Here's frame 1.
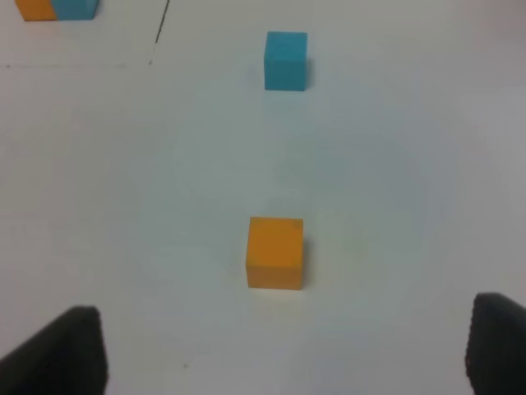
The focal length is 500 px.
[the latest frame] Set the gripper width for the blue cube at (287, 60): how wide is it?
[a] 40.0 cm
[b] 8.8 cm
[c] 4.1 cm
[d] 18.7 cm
[c] 4.1 cm
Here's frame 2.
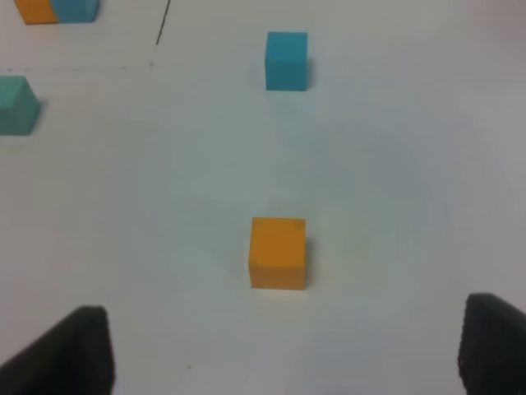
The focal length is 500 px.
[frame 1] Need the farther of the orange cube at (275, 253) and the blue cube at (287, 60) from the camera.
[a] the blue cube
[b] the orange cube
[a] the blue cube
